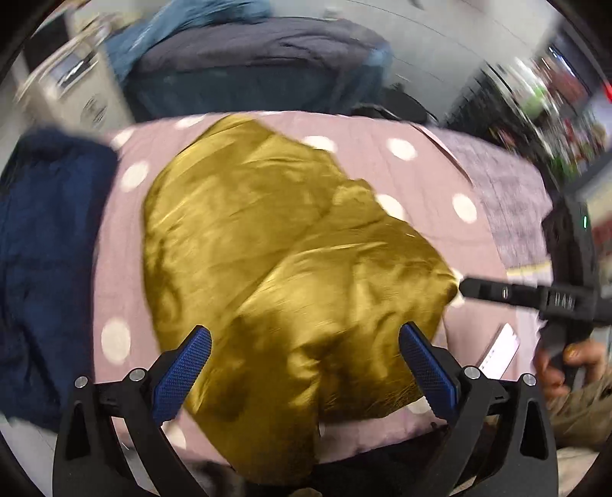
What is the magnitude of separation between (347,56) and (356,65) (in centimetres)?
6.6

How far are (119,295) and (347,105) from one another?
118.6cm

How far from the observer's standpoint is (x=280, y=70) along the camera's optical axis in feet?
2.674

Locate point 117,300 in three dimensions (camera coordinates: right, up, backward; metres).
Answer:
(-0.314, -0.073, -0.292)

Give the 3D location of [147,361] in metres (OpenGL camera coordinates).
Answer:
(-0.238, -0.158, -0.266)

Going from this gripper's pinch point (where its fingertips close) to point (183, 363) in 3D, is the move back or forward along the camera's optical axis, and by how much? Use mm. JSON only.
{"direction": "back", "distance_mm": 51}

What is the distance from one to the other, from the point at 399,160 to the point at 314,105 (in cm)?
74.0

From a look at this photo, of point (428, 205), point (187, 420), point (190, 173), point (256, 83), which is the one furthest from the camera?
point (256, 83)

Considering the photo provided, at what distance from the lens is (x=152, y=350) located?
27.5 cm

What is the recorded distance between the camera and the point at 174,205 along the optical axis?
294 millimetres

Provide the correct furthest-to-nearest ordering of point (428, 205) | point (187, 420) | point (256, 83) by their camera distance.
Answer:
1. point (256, 83)
2. point (428, 205)
3. point (187, 420)

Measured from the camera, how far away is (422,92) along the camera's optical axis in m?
1.180

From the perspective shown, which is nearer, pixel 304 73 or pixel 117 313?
pixel 117 313

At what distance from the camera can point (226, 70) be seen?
33.62 inches

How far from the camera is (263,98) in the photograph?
1001 millimetres

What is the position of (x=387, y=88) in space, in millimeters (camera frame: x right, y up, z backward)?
(475, 979, -1055)

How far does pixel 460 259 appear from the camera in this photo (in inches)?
15.94

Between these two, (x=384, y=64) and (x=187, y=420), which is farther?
(x=384, y=64)

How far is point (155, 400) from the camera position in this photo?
0.055 metres

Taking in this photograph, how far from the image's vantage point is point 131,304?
294 mm

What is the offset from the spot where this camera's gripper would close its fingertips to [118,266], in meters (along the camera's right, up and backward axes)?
(-0.325, 0.017, -0.181)

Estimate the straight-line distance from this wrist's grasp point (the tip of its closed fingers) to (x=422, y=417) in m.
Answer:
0.325

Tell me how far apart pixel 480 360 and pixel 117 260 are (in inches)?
28.96

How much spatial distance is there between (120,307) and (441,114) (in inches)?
76.03

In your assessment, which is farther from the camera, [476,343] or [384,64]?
[384,64]

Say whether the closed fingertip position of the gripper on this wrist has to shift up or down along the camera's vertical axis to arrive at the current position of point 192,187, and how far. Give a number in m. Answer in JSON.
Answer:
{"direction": "up", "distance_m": 0.137}

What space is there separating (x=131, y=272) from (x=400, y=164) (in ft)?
1.894
